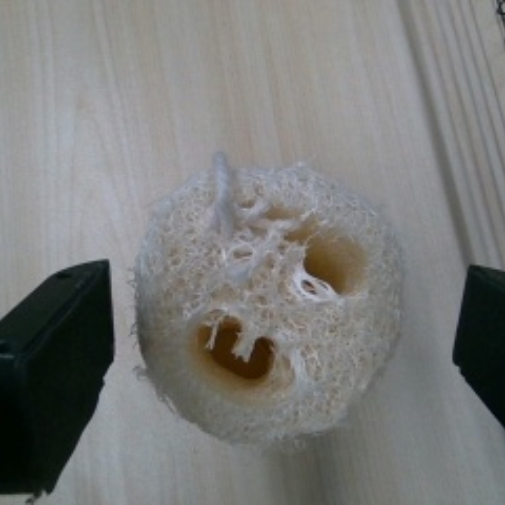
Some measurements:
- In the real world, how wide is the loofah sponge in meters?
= 0.057
